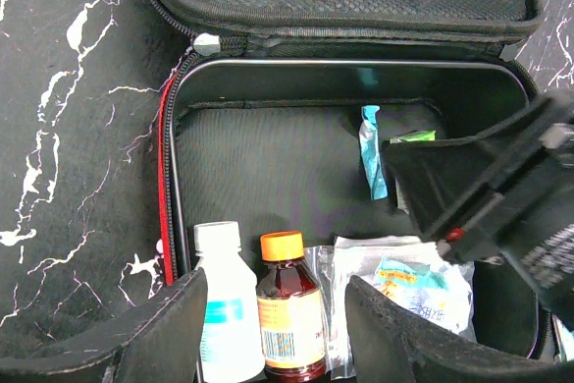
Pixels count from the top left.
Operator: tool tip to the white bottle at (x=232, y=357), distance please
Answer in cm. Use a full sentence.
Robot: From the fingertips, the distance to the white bottle comes to 11.0 centimetres.
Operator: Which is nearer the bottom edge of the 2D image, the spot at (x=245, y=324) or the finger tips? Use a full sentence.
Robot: The spot at (x=245, y=324) is closer to the bottom edge than the finger tips.
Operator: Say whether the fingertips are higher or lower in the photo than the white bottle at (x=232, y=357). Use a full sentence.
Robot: The fingertips are higher in the photo.
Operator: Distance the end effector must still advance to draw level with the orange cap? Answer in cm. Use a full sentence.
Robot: Measured along the approach axis, the fingertips are short of the orange cap by 7.5 centimetres.
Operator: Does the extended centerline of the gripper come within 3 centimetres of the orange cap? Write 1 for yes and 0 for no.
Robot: 0
